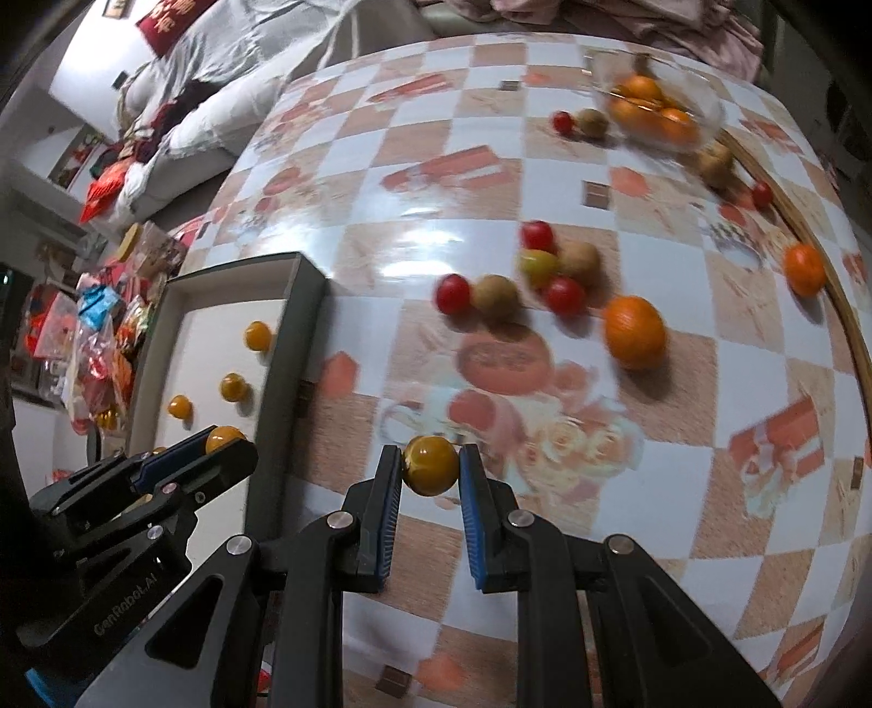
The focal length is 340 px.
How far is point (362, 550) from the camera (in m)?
0.066
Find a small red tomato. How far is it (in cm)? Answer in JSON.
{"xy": [452, 295], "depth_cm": 18.2}
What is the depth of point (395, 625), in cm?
16.1
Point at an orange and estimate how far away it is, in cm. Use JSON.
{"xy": [634, 323], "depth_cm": 13.5}
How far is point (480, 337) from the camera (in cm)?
18.9
